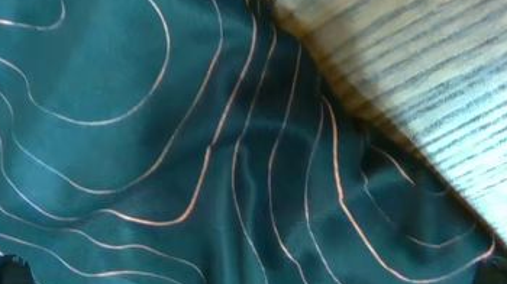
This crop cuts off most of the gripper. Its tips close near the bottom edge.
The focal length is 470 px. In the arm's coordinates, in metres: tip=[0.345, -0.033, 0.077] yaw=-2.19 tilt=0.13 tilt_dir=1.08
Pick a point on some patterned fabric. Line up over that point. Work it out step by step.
Patterned fabric: pixel (91, 116)
Spot straight below the gripper: (279, 122)
Gap right in the picture ≈ -0.064 m
Gap up in the picture ≈ 0.001 m
Picture right, in the arm's axes = (cos(yaw), sin(yaw)) = (cos(-2.19), sin(-2.19)) = (-0.580, -0.814)
Picture up, in the arm's axes = (-sin(yaw), cos(yaw)) = (0.814, -0.580)
Move = gap right * picture right + gap up * picture up = -0.064 * (-0.580, -0.814) + 0.001 * (0.814, -0.580) = (0.038, 0.052) m
Target = tip + move = (0.345, -0.033) + (0.038, 0.052) = (0.383, 0.019) m
Length of the move = sqrt(0.038^2 + 0.052^2) = 0.064 m
Lined up already (within 0.02 m)? 0.064 >= 0.02, so no
